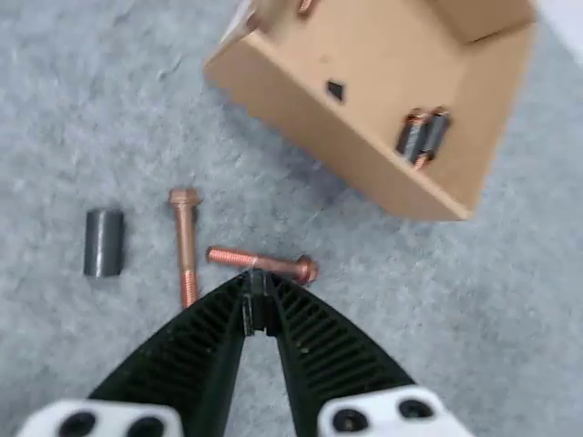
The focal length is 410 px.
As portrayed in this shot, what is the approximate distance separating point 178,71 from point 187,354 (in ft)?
0.608

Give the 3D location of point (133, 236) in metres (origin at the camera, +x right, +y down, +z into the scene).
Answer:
(-0.080, 0.013, 0.225)

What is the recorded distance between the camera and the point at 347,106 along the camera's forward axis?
28.2 cm

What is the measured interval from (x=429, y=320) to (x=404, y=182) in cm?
14.8

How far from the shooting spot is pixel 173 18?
0.773 feet

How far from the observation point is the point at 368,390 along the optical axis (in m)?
0.083

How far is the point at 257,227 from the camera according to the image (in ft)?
0.851

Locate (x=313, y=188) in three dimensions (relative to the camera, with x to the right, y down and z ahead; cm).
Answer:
(2.2, -1.7, 27.8)

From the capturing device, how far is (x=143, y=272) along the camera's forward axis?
0.228 metres

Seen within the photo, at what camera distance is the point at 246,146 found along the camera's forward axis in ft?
0.837

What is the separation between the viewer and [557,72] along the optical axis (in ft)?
1.324

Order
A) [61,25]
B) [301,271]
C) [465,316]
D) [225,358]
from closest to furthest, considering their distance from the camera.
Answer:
[225,358], [61,25], [301,271], [465,316]

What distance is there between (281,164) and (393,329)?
0.152 metres

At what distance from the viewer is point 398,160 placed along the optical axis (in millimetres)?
212

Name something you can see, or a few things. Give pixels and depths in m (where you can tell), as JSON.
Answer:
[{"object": "loose black sleeve", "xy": [105, 240], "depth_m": 0.207}, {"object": "slanted bolt", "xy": [184, 247], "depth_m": 0.228}, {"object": "crosswise bolt", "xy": [261, 264]}]

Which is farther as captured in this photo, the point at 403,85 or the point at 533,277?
the point at 533,277

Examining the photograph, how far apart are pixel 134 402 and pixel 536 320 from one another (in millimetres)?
413

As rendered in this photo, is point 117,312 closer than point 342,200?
Yes
